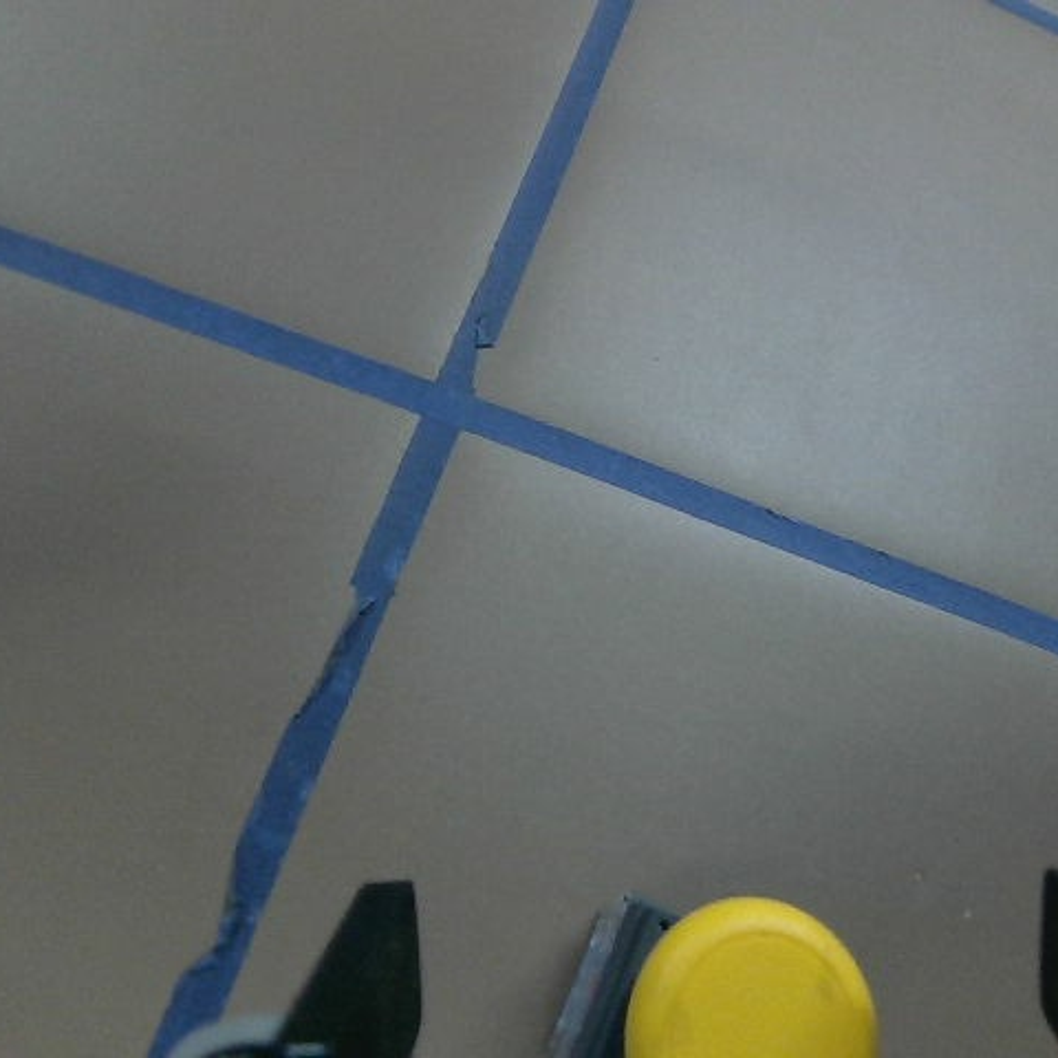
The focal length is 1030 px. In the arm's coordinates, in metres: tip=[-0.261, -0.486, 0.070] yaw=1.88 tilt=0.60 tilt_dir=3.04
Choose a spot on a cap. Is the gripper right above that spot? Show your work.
Cap: pixel (732, 975)
Where the gripper would land: (721, 898)
Error right in the image ~ -0.001 m
Error up in the image ~ -0.011 m
Image right, in the arm's axes = (cos(yaw), sin(yaw)) = (cos(1.88), sin(1.88)) = (-0.304, 0.953)
Image up, in the arm's axes = (-sin(yaw), cos(yaw)) = (-0.953, -0.304)
Move = error right * image right + error up * image up = -0.001 * (-0.304, 0.953) + (-0.011) * (-0.953, -0.304) = (0.011, 0.002) m
New position = tip + move = (-0.261, -0.486) + (0.011, 0.002) = (-0.250, -0.484) m
Distance to move = sqrt(0.011**2 + 0.002**2) = 0.011 m
Lined up (within 0.02 m)? 0.011 < 0.02, so yes
